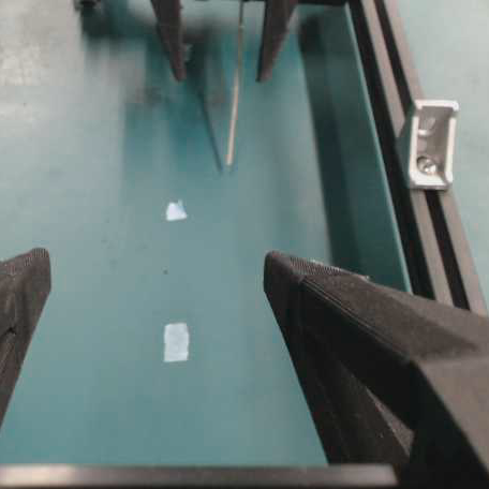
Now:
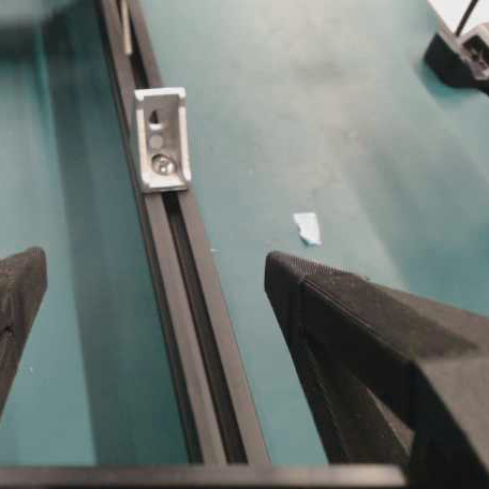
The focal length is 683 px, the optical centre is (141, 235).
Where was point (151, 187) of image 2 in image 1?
[417, 184]
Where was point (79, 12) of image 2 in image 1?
[331, 19]
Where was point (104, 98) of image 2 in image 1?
[355, 99]
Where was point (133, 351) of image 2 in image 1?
hidden
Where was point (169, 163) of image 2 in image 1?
[433, 165]
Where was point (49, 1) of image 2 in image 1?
[304, 9]
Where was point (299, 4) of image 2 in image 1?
out of view
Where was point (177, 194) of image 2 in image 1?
[437, 193]
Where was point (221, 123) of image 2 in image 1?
[462, 132]
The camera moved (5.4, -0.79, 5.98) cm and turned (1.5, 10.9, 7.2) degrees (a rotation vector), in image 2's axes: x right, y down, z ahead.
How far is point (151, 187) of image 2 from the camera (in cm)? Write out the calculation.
Match in image 1: (417, 184)
Lens distortion: small
Without the rotation = (417, 184) rotated by (-1.5, -10.9, -7.2) degrees = (268, 180)
Shift in x = 268 - 151 = 117 px
Pixels from centre = 268 - 141 = 127 px
Depth = (focal length * move right - pixels from centre * move ahead) / shift = (683 * 5.4 - 127 * 5.98) / 117 = (3688.2 - 759.46) / 117 = 2928.74 / 117 = 25.0 cm
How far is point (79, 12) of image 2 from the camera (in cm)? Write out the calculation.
Match in image 1: (331, 19)
Lens distortion: small
Without the rotation = (331, 19) rotated by (-1.5, -10.9, -7.2) degrees = (170, 31)
Shift in x = 170 - 79 = 91 px
Pixels from centre = 170 - 141 = 29 px
Depth = (focal length * move right - pixels from centre * move ahead) / shift = (683 * 5.4 - 29 * 5.98) / 91 = (3688.2 - 173.42) / 91 = 3514.78 / 91 = 38.6 cm
